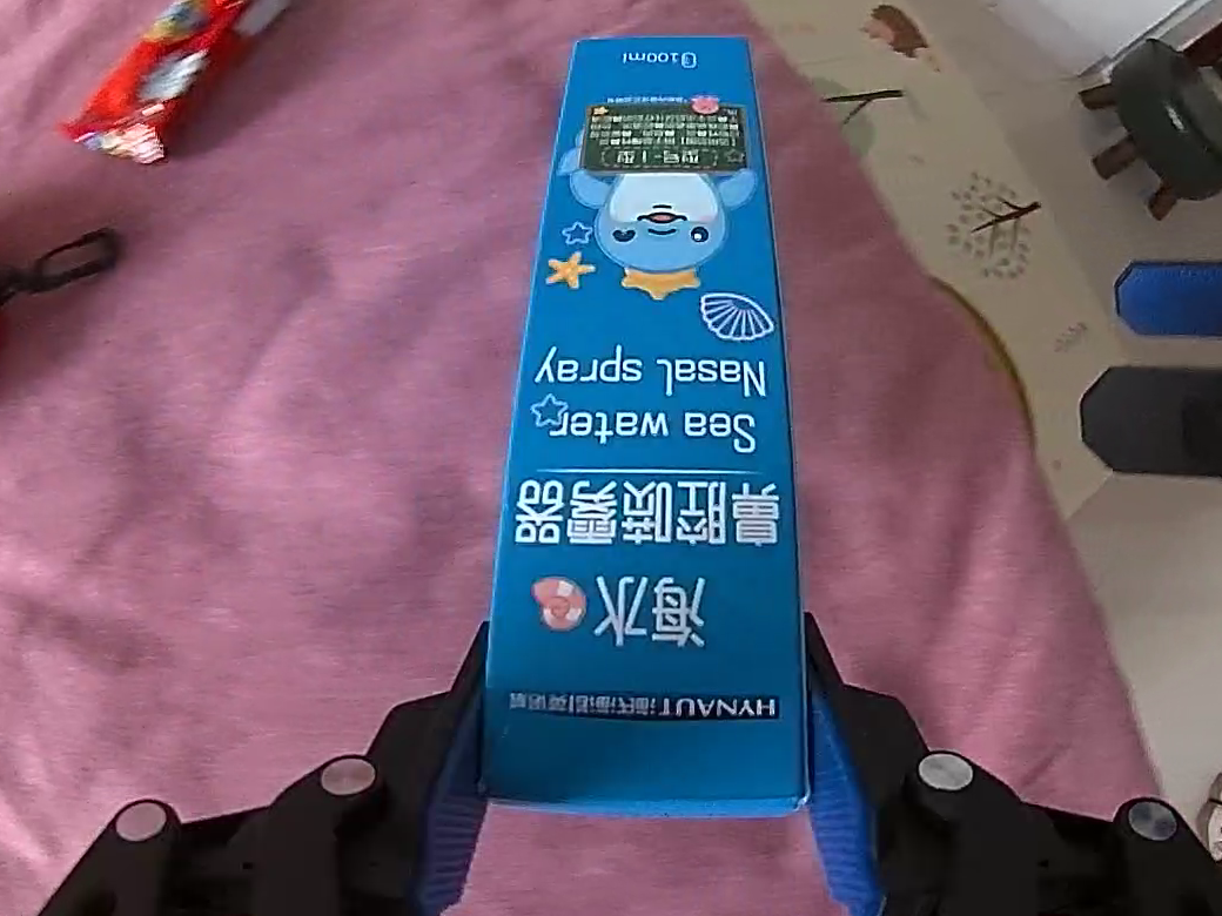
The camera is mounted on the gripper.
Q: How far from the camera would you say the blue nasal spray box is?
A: around 3.8 inches
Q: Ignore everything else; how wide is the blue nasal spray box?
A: around 1.7 inches
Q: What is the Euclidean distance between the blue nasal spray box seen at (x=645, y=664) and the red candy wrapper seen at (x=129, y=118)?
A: around 8.9 inches
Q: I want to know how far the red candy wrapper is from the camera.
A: around 6.6 inches
